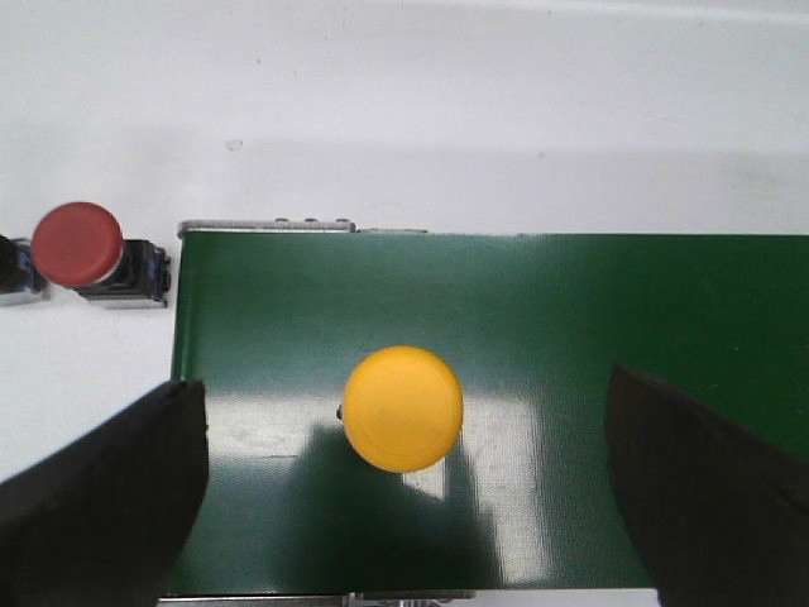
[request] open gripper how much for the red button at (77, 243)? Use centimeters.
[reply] It's about 3.8 cm across.
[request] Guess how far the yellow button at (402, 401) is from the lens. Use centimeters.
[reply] It's about 16.9 cm away.
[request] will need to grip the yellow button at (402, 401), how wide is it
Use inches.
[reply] Approximately 1.3 in.
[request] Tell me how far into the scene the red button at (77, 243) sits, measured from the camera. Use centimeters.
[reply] 26.8 cm, roughly.
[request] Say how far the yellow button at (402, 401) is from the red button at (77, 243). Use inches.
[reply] Best guess: 7.0 in.
